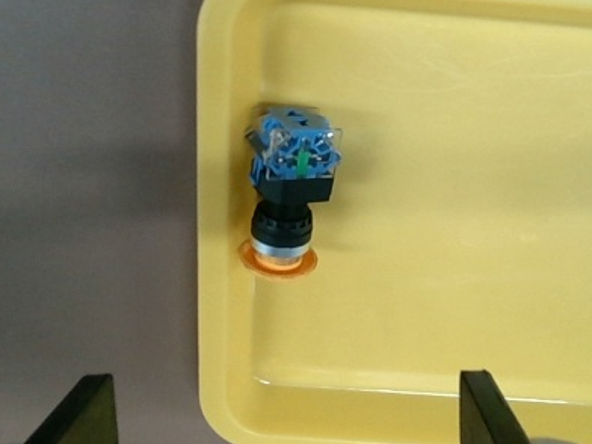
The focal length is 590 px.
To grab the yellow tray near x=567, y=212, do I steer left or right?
right

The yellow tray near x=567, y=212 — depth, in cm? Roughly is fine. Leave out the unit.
30

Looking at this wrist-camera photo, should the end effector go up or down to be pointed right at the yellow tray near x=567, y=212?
up

